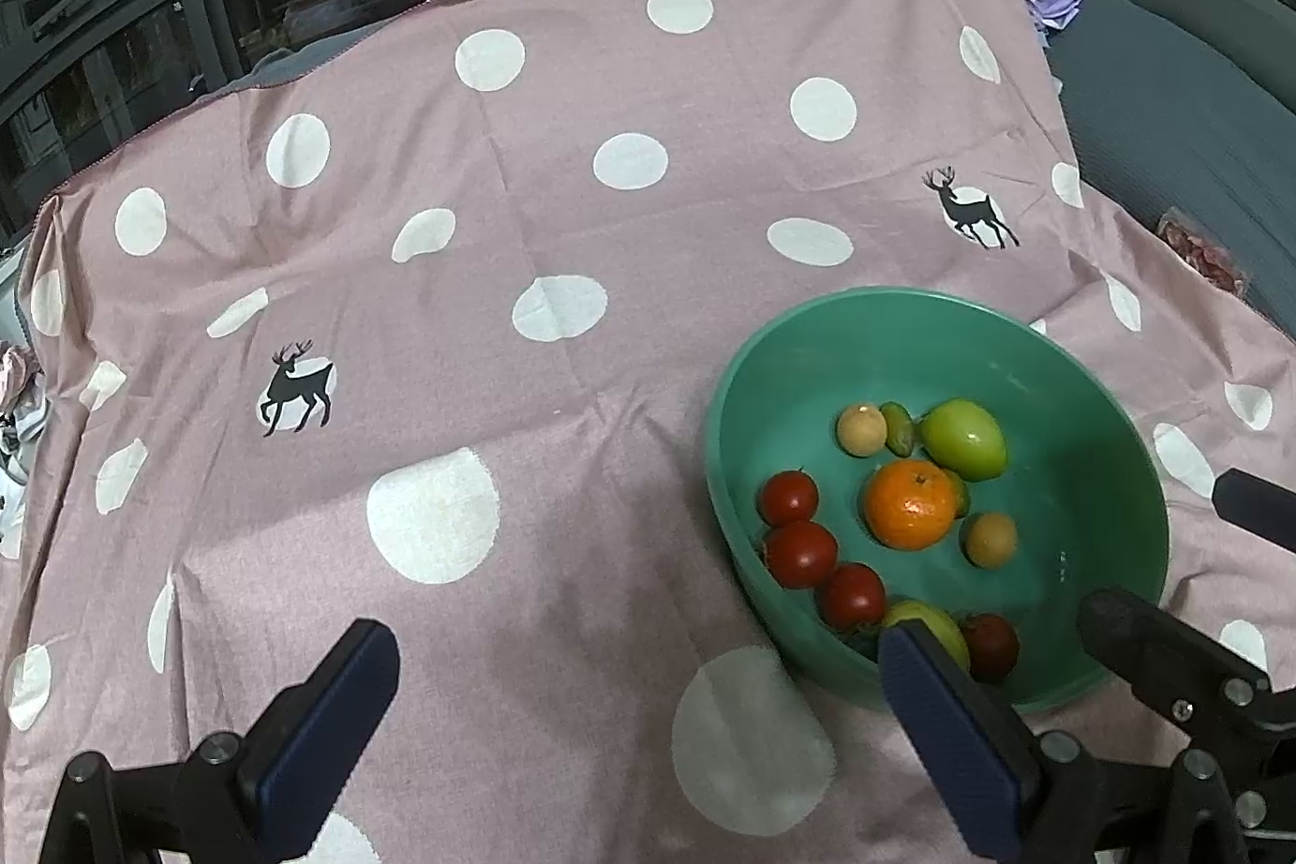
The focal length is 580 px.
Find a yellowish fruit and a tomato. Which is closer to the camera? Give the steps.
Yellowish fruit: at (859, 425), depth ≈ 28.1 cm
Tomato: at (802, 548), depth ≈ 23.8 cm
Compare the depths: 23.8 < 28.1
Answer: tomato
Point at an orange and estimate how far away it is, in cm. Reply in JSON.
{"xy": [912, 497], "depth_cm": 23.4}
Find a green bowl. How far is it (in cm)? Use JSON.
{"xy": [1078, 484], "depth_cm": 23.2}
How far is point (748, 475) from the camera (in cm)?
26.5
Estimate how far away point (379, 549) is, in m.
0.263
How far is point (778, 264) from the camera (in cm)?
40.1
